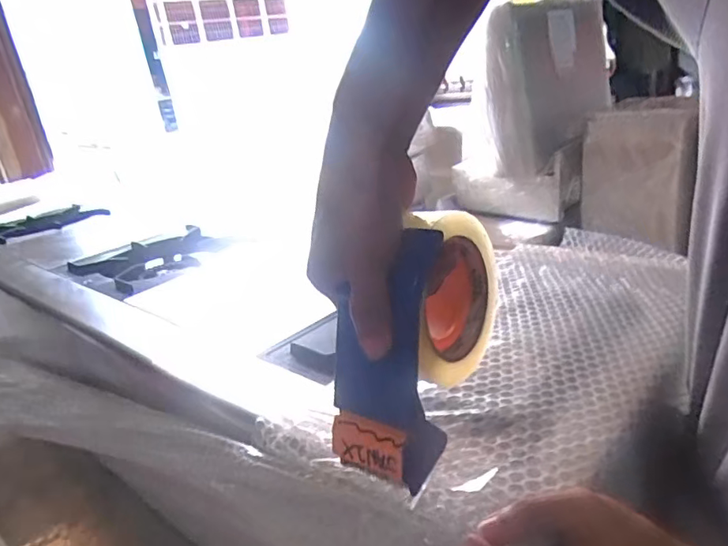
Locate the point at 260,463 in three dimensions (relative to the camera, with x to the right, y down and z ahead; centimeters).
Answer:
(-8.3, 15.3, 42.5)

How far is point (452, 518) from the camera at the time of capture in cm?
32.7

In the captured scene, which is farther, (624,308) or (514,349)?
(624,308)

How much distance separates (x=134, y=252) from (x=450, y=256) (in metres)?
0.860

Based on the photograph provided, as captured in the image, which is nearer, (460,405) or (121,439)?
(460,405)

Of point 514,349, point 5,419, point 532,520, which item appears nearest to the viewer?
point 532,520

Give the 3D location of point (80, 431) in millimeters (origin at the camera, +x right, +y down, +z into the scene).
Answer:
(-345, 193, 648)

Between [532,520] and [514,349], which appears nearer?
[532,520]

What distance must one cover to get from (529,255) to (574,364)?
0.989 ft

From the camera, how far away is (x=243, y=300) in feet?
2.425

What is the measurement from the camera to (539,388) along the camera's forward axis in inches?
16.76

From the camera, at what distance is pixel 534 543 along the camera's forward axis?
300mm

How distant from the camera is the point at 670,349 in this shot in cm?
47.4

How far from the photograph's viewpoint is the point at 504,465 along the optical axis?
35.8cm

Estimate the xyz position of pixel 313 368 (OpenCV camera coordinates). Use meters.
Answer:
(-0.050, 0.094, 0.522)

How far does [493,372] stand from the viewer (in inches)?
17.73

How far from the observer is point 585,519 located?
303 millimetres

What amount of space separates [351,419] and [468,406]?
0.122 meters

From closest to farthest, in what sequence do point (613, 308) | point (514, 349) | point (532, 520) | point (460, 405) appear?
point (532, 520)
point (460, 405)
point (514, 349)
point (613, 308)

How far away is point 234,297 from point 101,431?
23.2 centimetres

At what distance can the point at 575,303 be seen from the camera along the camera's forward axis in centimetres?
55.4

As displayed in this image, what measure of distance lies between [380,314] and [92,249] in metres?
1.386

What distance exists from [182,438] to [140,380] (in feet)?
0.423
